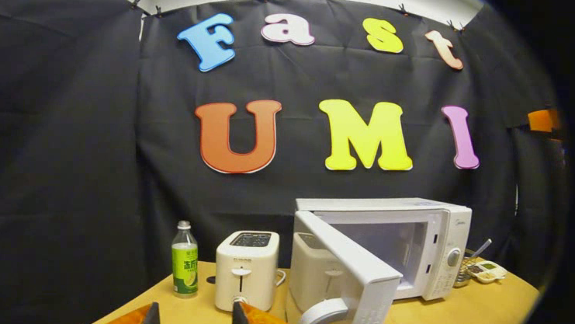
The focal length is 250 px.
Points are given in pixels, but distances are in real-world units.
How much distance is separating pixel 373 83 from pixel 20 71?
4.237ft

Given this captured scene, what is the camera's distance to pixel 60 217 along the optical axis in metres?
0.498

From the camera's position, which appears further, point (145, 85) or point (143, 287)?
point (145, 85)

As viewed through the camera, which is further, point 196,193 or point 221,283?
point 196,193

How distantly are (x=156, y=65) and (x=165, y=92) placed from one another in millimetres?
172

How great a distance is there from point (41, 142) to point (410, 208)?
997mm

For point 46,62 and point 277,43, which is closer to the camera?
point 46,62

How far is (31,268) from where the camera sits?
14.10 inches

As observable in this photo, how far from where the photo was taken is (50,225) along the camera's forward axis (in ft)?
1.509

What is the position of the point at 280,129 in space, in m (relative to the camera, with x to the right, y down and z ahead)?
(-0.022, -0.137, 0.922)

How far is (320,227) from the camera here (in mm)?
345

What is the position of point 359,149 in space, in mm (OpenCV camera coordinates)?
(280, -59, 929)

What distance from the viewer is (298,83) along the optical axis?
95.9cm

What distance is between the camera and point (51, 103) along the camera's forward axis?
1.639 feet

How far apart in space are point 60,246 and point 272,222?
74.1cm

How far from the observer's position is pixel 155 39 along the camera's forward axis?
3.090ft

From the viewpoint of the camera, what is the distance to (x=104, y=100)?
69.9cm
